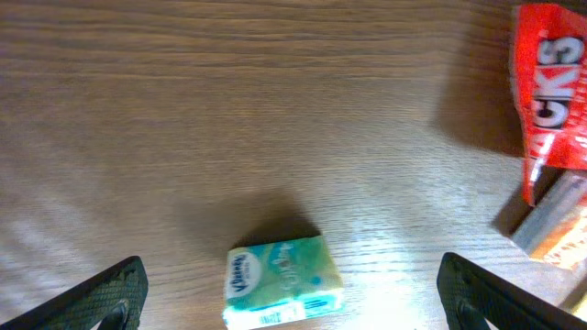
### Is the spot at pixel (15, 61) at a shallower depth than the spot at pixel (174, 219)? Write 1 for yes and 0 for no.
1

### What distance separates the spot at pixel (183, 61) from the camera in inches? Roughly is fine.
7 inches

### Compare the depth of the spot at pixel (219, 80) and the spot at pixel (105, 291). Which is farther?
the spot at pixel (219, 80)

### need distance the spot at pixel (15, 61) to the spot at pixel (105, 291)
Give it in inches. Roughly is fine.
6 inches

### How far is the spot at pixel (545, 297) from where the picture was taken in inches? Roughly is fine.
12 inches

### Kindly provide the distance between the spot at pixel (559, 42) and the spot at pixel (219, 80). Give it in inches. Roughly is fine.
8 inches

### What's the depth to the spot at pixel (559, 42) in inches? Roughly is fine.
7 inches

